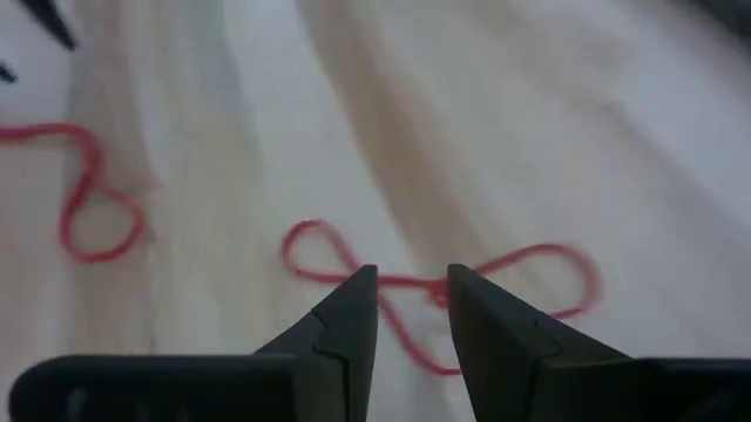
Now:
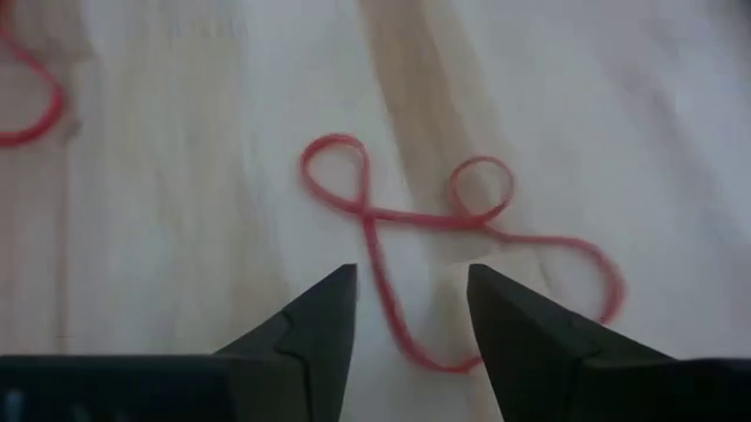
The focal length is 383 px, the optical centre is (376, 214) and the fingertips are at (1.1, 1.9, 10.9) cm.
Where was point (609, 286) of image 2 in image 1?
[585, 278]
